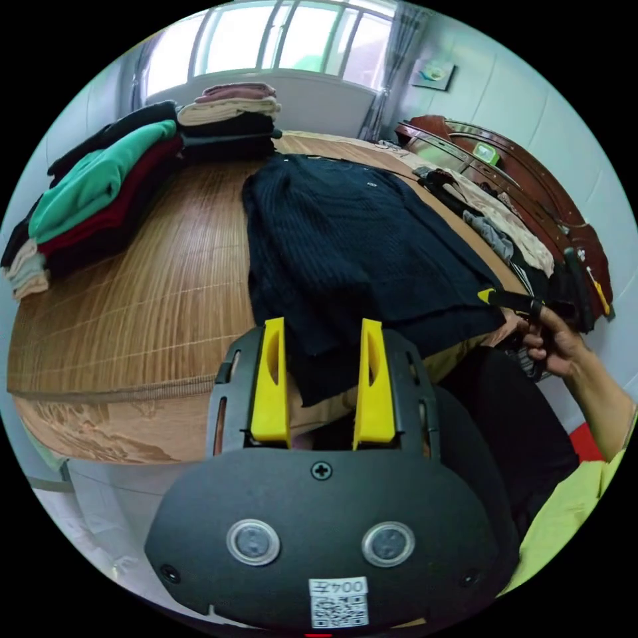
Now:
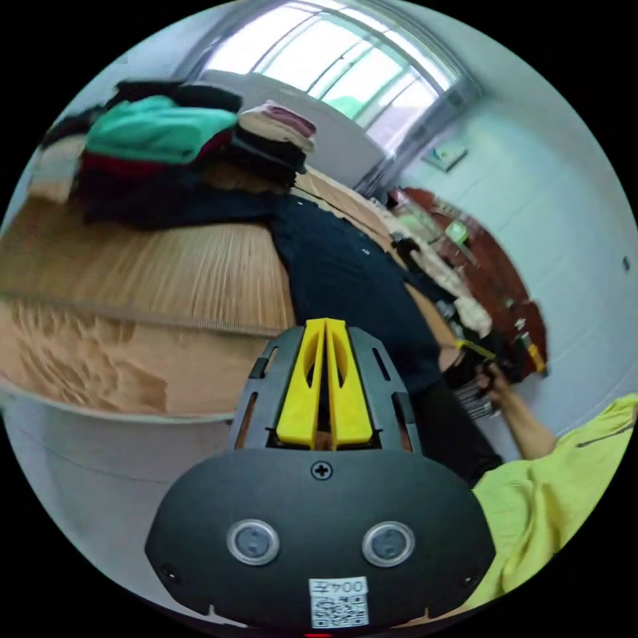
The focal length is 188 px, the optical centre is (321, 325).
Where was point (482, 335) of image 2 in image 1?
[548, 273]
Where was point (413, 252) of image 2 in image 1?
[447, 186]
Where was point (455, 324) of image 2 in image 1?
[517, 266]
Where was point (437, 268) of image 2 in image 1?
[480, 199]
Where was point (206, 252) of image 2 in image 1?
[160, 285]
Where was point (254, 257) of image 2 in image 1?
[220, 263]
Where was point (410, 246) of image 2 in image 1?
[441, 180]
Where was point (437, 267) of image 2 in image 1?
[480, 197]
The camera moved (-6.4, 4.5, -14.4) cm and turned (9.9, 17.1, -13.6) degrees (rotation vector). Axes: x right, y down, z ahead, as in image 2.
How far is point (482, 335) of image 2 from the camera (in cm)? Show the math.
Same point in image 1: (548, 273)
Lens distortion: too large to triangulate
Depth ≈ 102.5 cm
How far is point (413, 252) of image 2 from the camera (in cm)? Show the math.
Same point in image 1: (447, 186)
Lens distortion: too large to triangulate
Depth ≈ 112.7 cm
